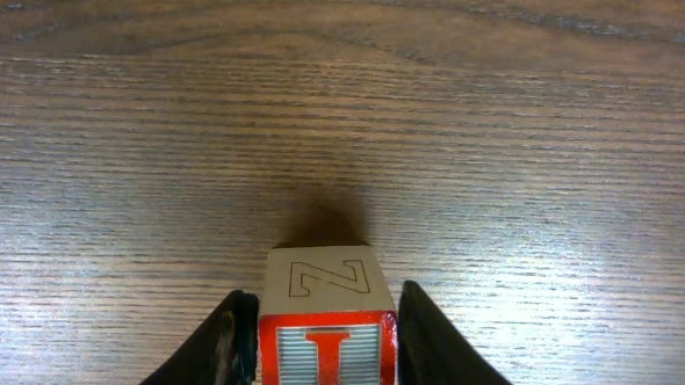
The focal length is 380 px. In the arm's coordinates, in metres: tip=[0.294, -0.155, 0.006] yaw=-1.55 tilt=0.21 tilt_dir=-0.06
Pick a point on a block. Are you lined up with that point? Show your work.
Block: at (327, 311)
Where the gripper would land: (310, 310)
Gap right in the picture ≈ 0.004 m
Gap up in the picture ≈ 0.009 m
Picture right, in the arm's axes = (cos(yaw), sin(yaw)) = (cos(-1.55), sin(-1.55)) = (0.021, -1.000)
Picture up, in the arm's axes = (-sin(yaw), cos(yaw)) = (1.000, 0.021)
Move = gap right · picture right + gap up · picture up = 0.004 · (0.021, -1.000) + 0.009 · (1.000, 0.021) = (0.009, -0.004) m
Goal = tip + move = (0.294, -0.155) + (0.009, -0.004) = (0.303, -0.159) m
Distance to move = √(0.009² + (-0.004)²) = 0.010 m
Lined up (within 0.02 m)? 0.010 < 0.02, so yes
